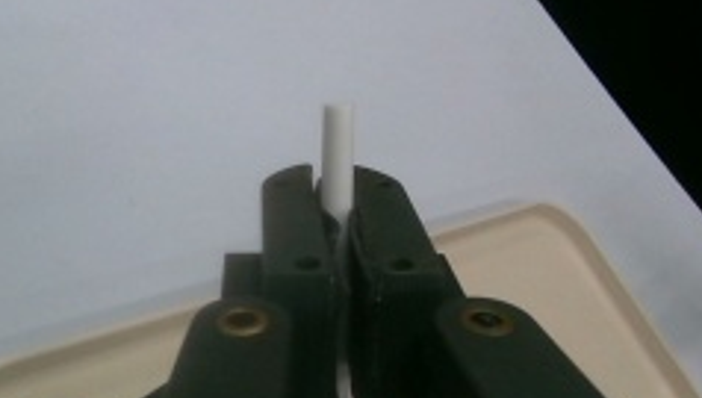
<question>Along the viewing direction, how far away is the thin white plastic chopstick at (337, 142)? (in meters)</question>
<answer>It's roughly 0.098 m from the lens.</answer>
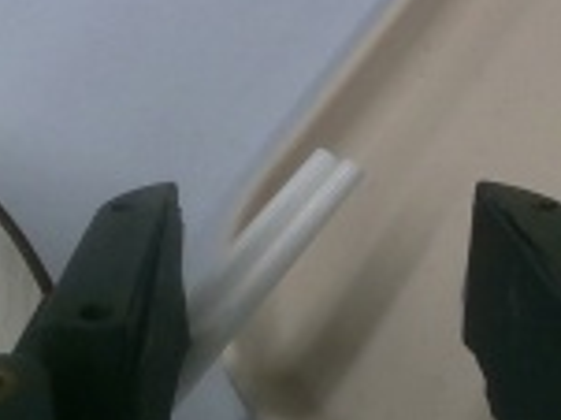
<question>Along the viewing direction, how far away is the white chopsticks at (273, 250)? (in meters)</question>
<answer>It's roughly 0.099 m from the lens.</answer>
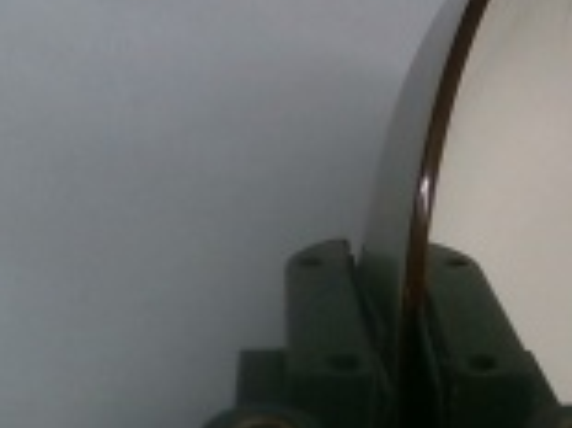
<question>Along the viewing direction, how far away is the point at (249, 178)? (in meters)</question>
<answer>It's roughly 0.166 m from the lens.</answer>
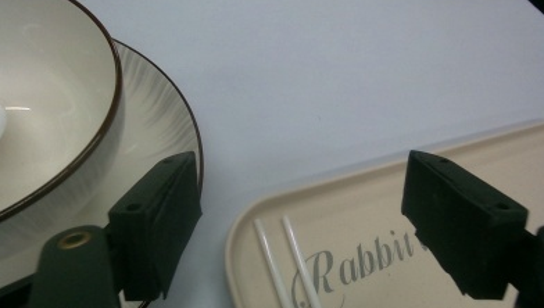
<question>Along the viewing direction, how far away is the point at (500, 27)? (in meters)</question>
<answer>It's roughly 0.390 m from the lens.</answer>
